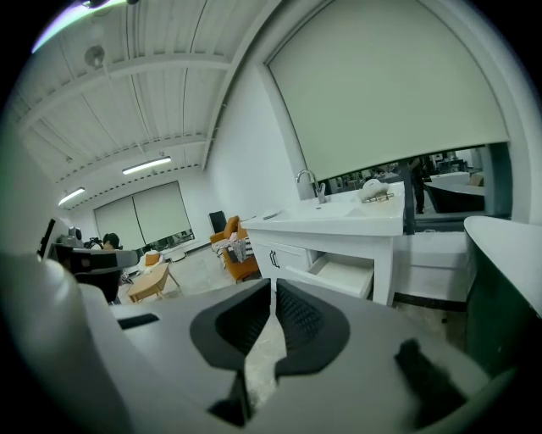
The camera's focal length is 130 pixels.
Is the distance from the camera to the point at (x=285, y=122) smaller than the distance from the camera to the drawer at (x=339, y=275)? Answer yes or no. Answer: No
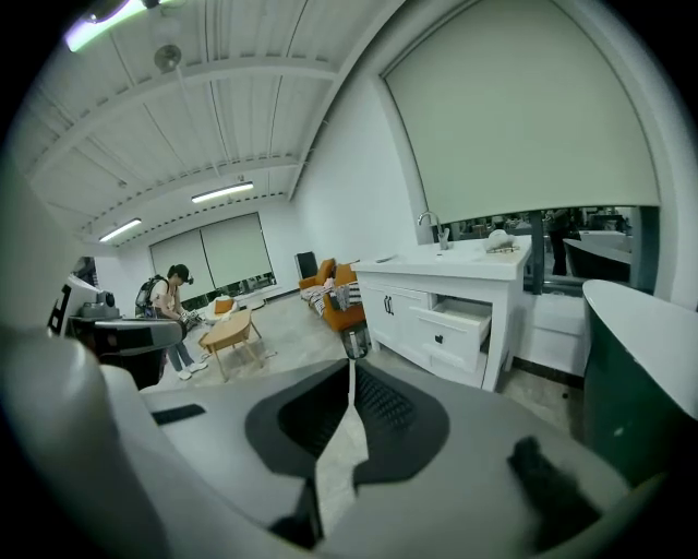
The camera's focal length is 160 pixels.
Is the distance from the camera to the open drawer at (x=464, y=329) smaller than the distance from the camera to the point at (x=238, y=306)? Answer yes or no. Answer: Yes
